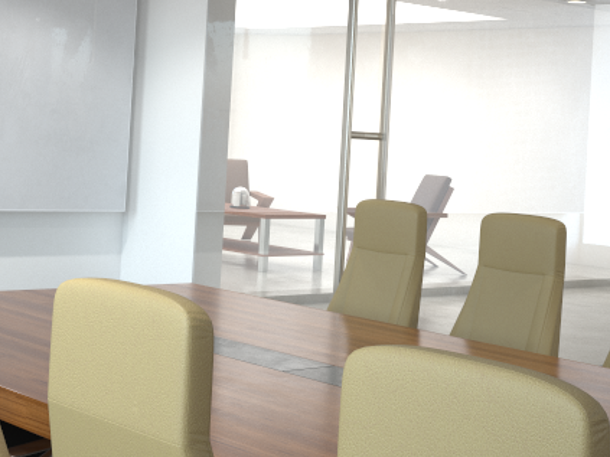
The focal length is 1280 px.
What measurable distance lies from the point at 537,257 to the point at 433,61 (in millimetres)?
2966

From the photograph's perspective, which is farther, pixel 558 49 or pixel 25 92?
pixel 25 92

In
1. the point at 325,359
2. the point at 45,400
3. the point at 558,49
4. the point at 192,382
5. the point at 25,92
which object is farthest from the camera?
the point at 25,92

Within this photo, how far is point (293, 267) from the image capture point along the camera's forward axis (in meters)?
9.58

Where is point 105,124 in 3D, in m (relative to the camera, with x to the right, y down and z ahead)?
(-1.67, -0.87, 10.63)

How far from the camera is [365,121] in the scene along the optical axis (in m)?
9.05

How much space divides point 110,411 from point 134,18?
863 centimetres

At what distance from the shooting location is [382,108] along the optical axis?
8937 millimetres

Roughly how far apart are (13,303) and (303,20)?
4.48 meters

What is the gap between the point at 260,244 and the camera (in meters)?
9.84

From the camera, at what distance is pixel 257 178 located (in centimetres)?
985

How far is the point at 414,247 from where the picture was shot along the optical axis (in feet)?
21.2

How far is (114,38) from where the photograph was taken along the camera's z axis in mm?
10606

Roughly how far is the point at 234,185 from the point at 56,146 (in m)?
1.53

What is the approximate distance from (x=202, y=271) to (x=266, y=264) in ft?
2.46

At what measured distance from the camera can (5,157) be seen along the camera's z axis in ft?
32.7

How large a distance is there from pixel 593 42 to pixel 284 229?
288 centimetres

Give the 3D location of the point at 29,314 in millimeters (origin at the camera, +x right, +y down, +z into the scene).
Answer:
(-1149, 364, 5314)

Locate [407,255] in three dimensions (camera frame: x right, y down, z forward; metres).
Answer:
(0.50, 0.13, 6.48)

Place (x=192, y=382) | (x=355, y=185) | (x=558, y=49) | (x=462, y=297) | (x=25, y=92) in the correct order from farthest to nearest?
(x=25, y=92)
(x=355, y=185)
(x=462, y=297)
(x=558, y=49)
(x=192, y=382)

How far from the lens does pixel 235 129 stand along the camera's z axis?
10.0 meters

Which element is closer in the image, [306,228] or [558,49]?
[558,49]

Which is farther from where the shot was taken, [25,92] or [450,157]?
[25,92]
